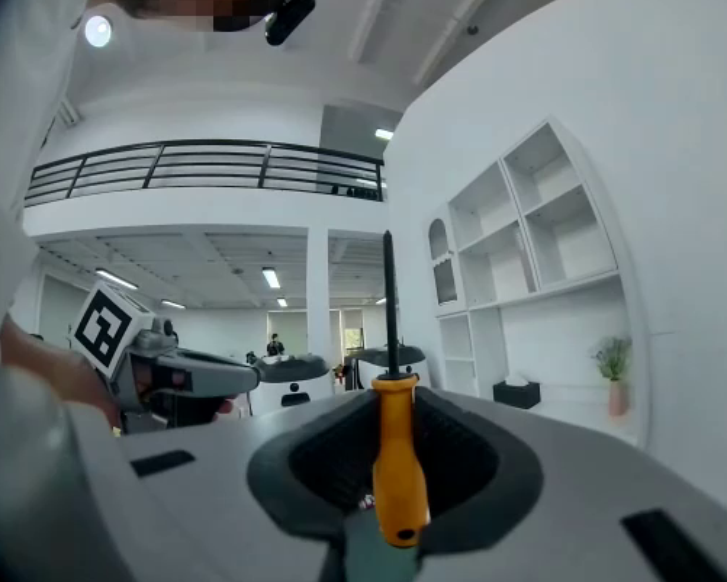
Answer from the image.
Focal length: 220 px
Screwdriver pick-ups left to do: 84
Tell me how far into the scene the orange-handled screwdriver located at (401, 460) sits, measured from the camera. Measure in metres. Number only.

0.10

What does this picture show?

A gripper holds a screwdriver upright in a bright white room with shelves, a balcony railing and another hand-held device to the left.

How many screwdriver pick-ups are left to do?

There are 84 screwdriver pick-ups left to do.

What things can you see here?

I can see a screwdriver, gripper jaws, a hand-held device with a black and white marker, white shelves, a dark tissue box, a plant in a pink vase and a black railing.

